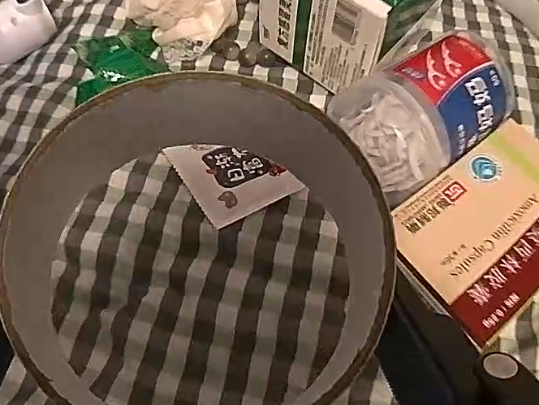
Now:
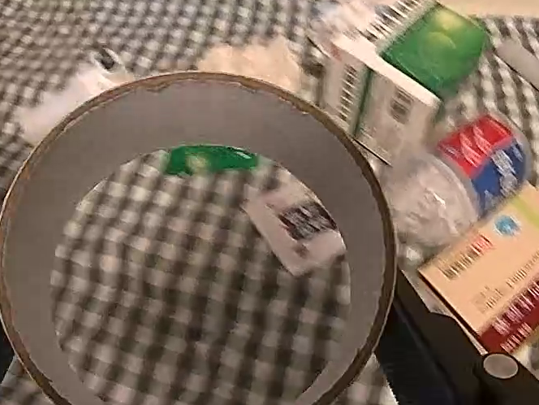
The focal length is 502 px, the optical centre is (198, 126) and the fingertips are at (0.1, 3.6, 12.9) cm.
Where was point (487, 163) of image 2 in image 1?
[459, 91]
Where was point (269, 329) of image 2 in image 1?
[187, 295]
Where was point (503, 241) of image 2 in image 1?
[482, 189]
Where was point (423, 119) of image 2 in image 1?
[374, 35]
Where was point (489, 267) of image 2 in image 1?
[464, 220]
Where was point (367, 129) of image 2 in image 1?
[311, 55]
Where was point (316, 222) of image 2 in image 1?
[248, 165]
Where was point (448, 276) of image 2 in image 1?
[411, 231]
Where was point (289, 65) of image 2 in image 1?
out of view
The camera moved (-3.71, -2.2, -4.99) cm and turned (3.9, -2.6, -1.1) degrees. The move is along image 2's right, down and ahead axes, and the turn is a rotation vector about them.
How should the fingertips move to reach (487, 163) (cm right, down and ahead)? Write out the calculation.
Match in image 1: (459, 91)
Lens distortion: too large to triangulate
Estimated depth ≈ 25.8 cm
Right of the camera ≈ 16.9 cm
Down from the camera ≈ 2.1 cm
Offset = (right, down, depth) − fingertips = (16.9, 2.1, 25.8) − (0.1, 3.6, 12.9) = (16.8, -1.5, 12.9) cm
Is that point where the fingertips would close? no
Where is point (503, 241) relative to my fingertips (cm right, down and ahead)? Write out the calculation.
Match in image 1: (482, 189)
Lens distortion: too large to triangulate
Estimated depth ≈ 24.6 cm
Right of the camera ≈ 17.7 cm
Down from the camera ≈ 6.7 cm
Offset = (right, down, depth) − fingertips = (17.7, 6.7, 24.6) − (0.1, 3.6, 12.9) = (17.6, 3.1, 11.7) cm
Is that point where the fingertips would close? no
